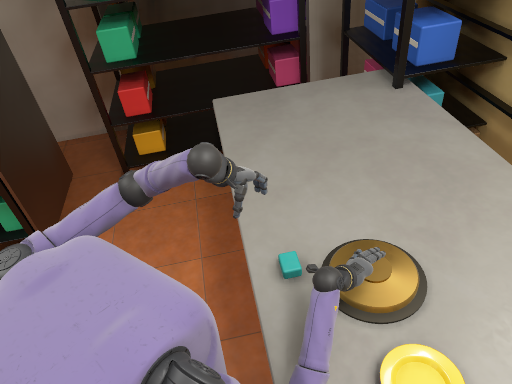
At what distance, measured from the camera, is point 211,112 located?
3613 mm

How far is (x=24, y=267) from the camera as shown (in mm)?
783

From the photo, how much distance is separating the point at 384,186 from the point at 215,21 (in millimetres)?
2268

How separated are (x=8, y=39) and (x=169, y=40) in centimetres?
145.9

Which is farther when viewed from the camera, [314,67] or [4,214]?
[314,67]

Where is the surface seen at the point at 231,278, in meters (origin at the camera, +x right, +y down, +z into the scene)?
(-0.148, 0.522, 2.380)

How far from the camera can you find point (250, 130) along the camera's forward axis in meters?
1.94

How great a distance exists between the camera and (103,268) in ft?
2.55

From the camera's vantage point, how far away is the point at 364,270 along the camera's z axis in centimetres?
100.7

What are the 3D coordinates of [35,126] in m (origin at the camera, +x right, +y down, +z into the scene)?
(-1.568, -0.466, 2.804)

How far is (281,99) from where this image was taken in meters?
2.15

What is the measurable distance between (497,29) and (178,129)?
7.855 feet

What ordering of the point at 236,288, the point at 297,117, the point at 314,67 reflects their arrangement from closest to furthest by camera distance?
the point at 297,117, the point at 236,288, the point at 314,67

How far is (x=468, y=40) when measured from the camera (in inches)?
92.00

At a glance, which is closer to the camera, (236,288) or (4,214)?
(236,288)

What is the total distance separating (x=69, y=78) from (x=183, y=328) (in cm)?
349.1

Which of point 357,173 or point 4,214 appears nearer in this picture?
point 357,173

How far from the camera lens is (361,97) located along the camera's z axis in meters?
2.08

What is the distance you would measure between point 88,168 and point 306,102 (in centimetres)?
223.4

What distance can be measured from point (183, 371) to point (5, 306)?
366 millimetres

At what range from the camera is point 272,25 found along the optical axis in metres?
2.69

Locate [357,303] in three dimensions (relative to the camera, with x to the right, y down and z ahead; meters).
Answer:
(0.282, 0.310, 1.097)

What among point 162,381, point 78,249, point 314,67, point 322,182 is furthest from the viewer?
point 314,67
